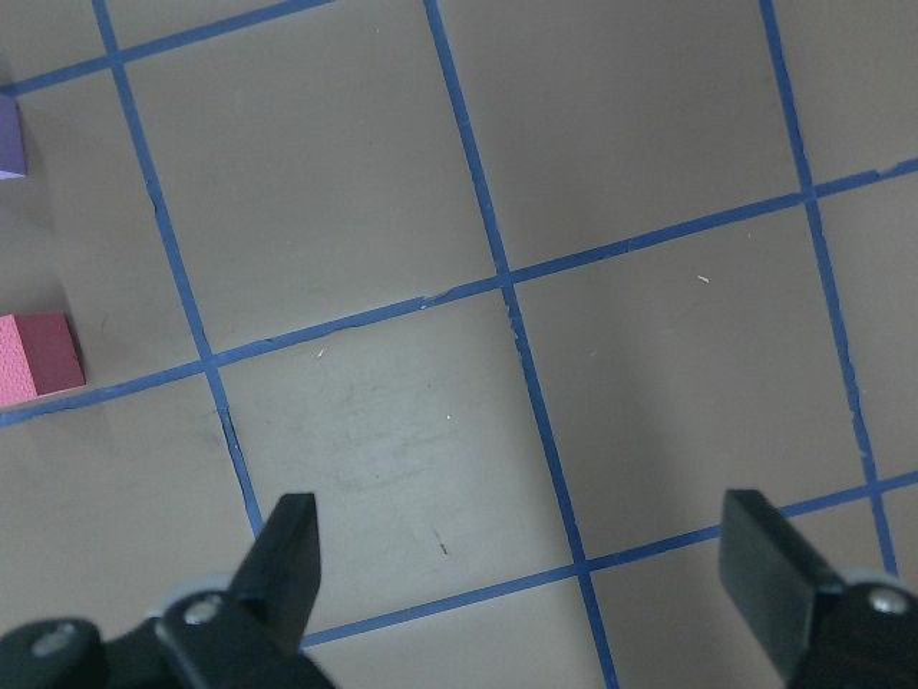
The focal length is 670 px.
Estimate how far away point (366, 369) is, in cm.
52.2
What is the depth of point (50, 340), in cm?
49.4
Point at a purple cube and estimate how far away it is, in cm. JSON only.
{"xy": [10, 135], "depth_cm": 49.8}
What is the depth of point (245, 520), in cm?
53.3
